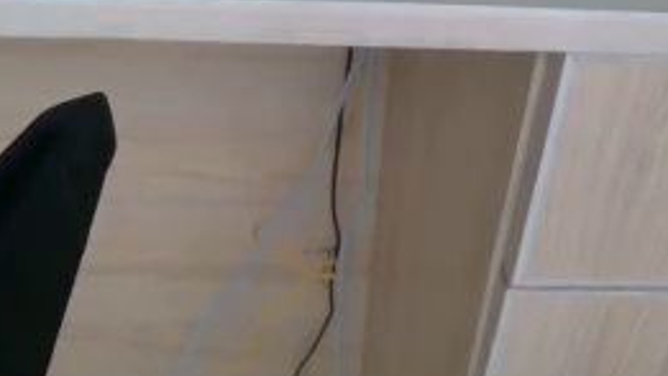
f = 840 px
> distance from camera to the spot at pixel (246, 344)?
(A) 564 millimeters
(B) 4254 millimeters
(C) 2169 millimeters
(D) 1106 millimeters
(D) 1106 millimeters
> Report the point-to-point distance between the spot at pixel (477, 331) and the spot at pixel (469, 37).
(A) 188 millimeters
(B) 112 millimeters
(A) 188 millimeters
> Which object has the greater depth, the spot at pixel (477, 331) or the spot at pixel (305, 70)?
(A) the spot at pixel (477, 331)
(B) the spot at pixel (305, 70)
(B) the spot at pixel (305, 70)
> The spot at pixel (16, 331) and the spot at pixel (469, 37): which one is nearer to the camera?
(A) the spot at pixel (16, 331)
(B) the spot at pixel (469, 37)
(A) the spot at pixel (16, 331)
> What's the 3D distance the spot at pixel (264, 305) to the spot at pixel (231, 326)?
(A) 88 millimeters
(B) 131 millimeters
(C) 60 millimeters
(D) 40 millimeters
(C) 60 millimeters
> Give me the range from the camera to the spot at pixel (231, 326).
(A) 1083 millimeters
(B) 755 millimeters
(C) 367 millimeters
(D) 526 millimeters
(A) 1083 millimeters
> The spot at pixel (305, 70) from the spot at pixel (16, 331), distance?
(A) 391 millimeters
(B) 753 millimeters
(B) 753 millimeters
